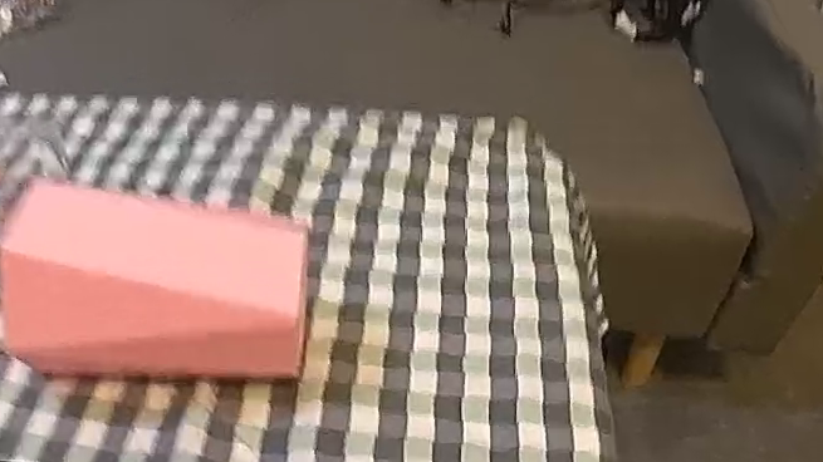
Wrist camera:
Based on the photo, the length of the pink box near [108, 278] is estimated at 10 cm.
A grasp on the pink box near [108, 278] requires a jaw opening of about 6 cm.
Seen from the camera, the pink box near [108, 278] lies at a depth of 23 cm.
